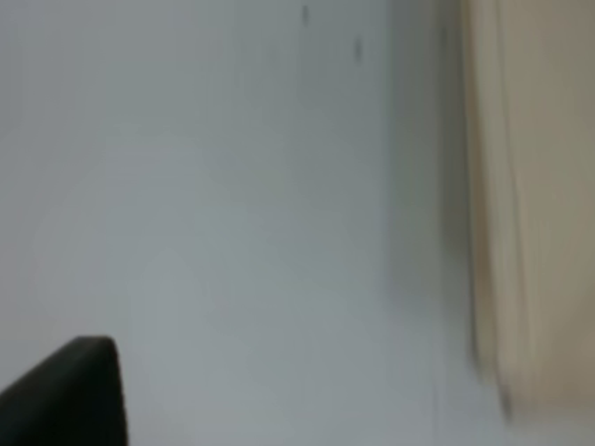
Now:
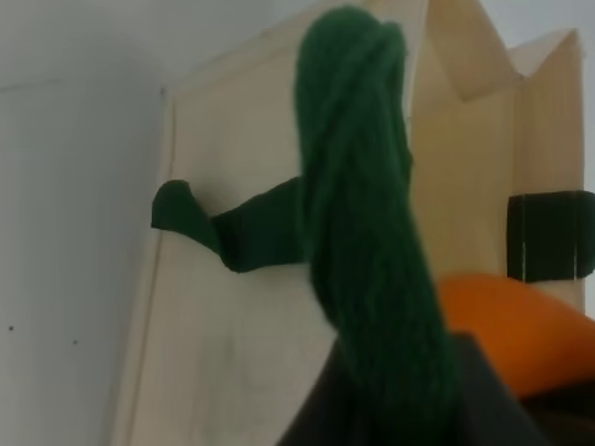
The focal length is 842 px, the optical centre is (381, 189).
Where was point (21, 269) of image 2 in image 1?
out of view
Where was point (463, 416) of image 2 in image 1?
on the gripper
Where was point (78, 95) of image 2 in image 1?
out of view
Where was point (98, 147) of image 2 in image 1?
out of view
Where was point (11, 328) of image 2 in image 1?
out of view
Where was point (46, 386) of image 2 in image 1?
out of view
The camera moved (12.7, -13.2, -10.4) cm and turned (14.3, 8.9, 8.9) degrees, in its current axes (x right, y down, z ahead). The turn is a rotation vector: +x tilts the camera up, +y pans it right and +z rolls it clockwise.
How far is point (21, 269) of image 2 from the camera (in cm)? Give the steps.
Same point in image 1: out of view, so can't triangulate
Depth by eye ≈ 44.0 cm
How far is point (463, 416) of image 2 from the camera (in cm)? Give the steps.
Same point in image 1: it moves with the camera, so can't triangulate
Depth by eye ≈ 9.6 cm
